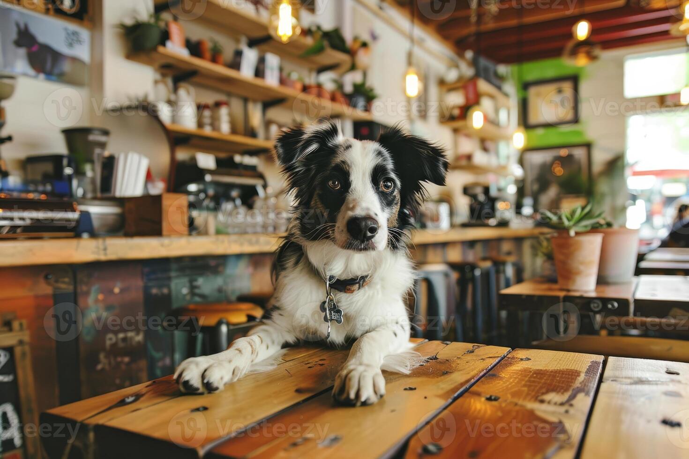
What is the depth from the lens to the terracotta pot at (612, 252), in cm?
209.0
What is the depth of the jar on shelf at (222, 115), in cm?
340.6
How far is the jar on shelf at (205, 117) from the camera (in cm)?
331.6
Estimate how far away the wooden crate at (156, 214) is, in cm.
193.5
